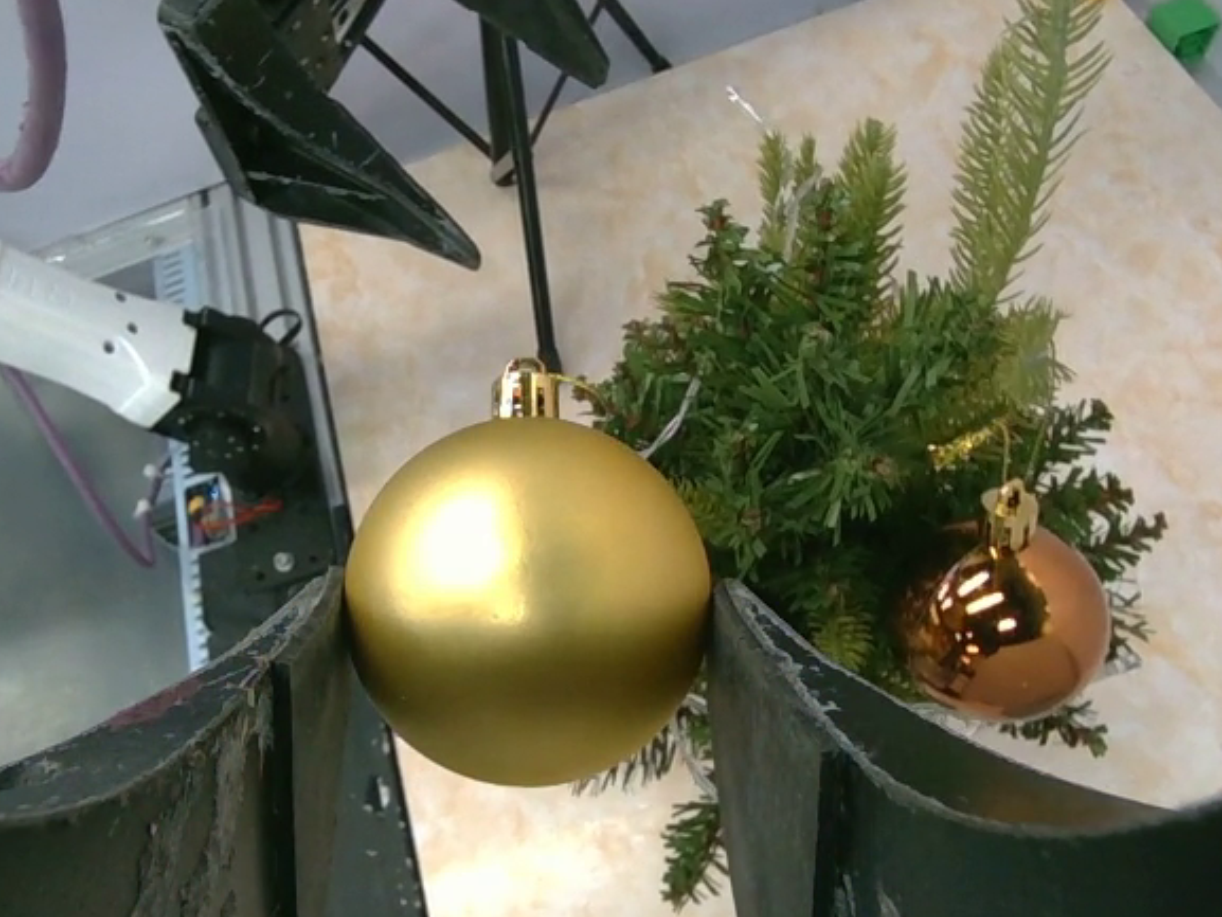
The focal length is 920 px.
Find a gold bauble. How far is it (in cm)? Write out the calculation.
Position in the image: (524, 562)
Edge pixels: (398, 472), (657, 731)
Span in pixels = sqrt((657 - 398)**2 + (731 - 472)**2) = 366 px
Physical span ~ 5.3 cm
Distance from the camera = focal length * physical span / span in pixels = 920 * 5.3 / 366 = 13.3 cm
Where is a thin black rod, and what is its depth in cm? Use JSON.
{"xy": [399, 73], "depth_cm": 71.7}
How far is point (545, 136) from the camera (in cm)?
79.0
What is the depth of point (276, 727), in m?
0.095
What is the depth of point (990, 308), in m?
0.203
